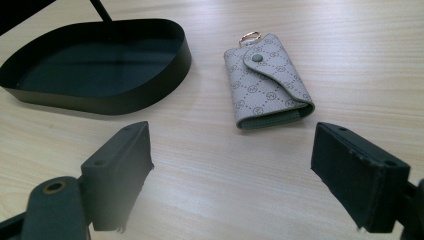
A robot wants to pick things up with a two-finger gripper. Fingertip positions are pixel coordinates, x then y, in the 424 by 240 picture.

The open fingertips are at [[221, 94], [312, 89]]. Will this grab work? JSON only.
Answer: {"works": true}

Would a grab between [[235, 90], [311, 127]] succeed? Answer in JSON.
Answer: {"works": false, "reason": "finger_hits_object"}

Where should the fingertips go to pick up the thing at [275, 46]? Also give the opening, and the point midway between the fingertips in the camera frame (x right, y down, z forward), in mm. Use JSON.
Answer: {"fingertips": [[219, 89], [303, 72]], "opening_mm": 85, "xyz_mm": [50, -39, 219]}

